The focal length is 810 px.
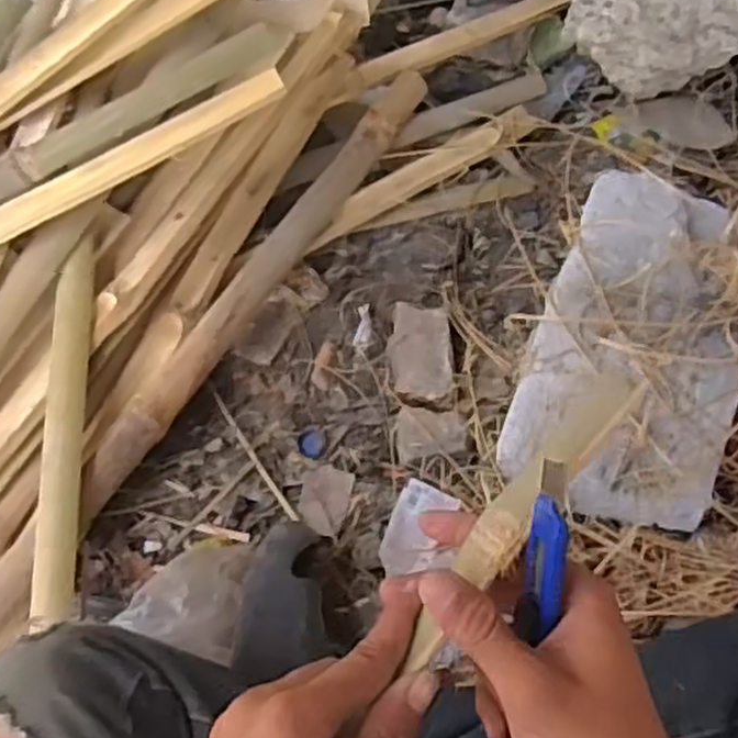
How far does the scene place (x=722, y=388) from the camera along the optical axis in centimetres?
72.1

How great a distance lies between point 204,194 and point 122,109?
110 millimetres

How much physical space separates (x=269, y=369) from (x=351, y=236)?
0.188m

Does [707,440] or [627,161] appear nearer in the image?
[707,440]

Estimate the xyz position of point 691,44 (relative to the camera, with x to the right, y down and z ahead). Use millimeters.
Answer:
(386, -389, 935)

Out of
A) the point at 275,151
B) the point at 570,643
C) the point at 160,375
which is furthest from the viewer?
the point at 275,151

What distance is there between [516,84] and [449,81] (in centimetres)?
8.9

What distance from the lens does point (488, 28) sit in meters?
1.010

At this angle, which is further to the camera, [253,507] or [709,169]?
[709,169]

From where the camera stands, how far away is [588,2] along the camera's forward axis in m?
0.958

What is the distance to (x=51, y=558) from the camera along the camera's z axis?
2.396 feet

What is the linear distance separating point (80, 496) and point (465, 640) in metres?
0.510

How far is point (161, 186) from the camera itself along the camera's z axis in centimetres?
84.0

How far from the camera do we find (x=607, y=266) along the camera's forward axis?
31.43 inches

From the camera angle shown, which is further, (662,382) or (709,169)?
(709,169)

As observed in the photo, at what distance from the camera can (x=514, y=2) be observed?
1040 millimetres

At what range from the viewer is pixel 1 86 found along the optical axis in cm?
81.4

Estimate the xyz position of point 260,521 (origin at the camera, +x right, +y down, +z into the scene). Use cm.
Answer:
(-10.6, 15.1, 81.8)

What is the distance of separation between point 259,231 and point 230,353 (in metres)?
0.137

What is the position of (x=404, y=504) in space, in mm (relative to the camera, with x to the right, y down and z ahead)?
(36, 130, 779)

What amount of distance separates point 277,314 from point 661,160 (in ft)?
1.617

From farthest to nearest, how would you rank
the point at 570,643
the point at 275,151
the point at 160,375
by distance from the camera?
the point at 275,151 → the point at 160,375 → the point at 570,643

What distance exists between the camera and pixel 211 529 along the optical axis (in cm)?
81.2
